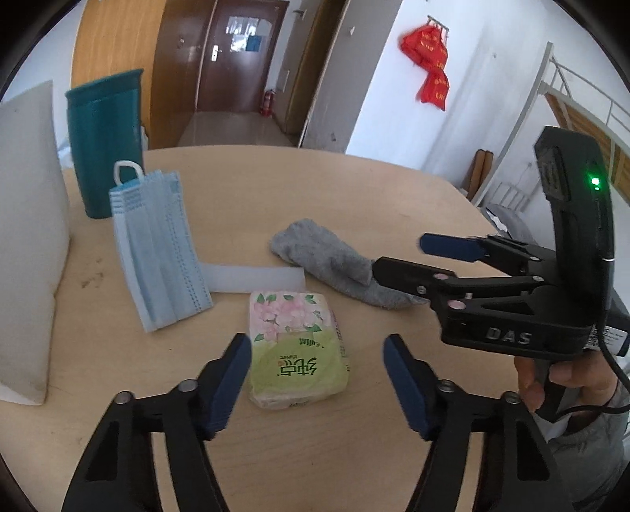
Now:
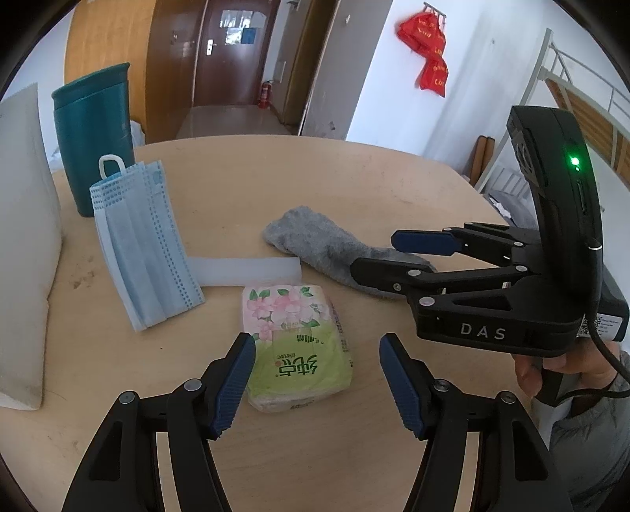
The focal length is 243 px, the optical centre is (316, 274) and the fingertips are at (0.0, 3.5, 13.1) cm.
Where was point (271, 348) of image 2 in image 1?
[274, 348]
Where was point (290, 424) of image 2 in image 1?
[290, 421]
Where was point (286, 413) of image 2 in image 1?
[286, 410]
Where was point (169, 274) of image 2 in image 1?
[181, 279]
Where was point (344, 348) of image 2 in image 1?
[342, 353]
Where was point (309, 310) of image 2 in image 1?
[312, 316]
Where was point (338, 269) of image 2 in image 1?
[339, 279]
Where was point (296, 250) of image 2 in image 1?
[301, 260]
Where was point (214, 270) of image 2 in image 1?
[223, 277]
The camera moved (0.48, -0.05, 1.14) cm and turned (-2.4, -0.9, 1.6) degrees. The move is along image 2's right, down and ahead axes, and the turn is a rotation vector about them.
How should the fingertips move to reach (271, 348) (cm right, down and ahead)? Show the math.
In image 1: (274, 348)
Lens distortion: too large to triangulate
Depth by eye: about 11.9 cm
Right of the camera: about -2.3 cm
Down from the camera: about 3.8 cm
Offset = (right, down, depth) - fingertips = (-2.3, 3.8, 11.9) - (0.0, 3.5, 13.1) = (-2.3, 0.3, -1.2) cm
Would closing now pinch that exact spot? maybe
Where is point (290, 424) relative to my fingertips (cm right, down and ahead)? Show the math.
In image 1: (290, 421)
Lens distortion: significant, but it mostly cancels in the depth
Corrected for the turn = (290, 421) rotated by (2.4, 0.9, -1.6) degrees = (298, 408)
Shift in y = 408 - 424 = -16 px
Pixels from centre = 408 - 274 = 134 px
Depth = (focal length * move down - pixels from centre * move ahead) / shift = (243 * (-0.05) - 134 * 1.14) / (-16) = (-12.15 - 152.76) / (-16) = -164.91 / (-16) = 10.3 cm
Right of the camera: about -1.3 cm
Down from the camera: about 7.4 cm
Offset = (right, down, depth) - fingertips = (-1.3, 7.4, 10.3) - (0.0, 3.5, 13.1) = (-1.3, 3.9, -2.8) cm
Would closing now pinch that exact spot? no
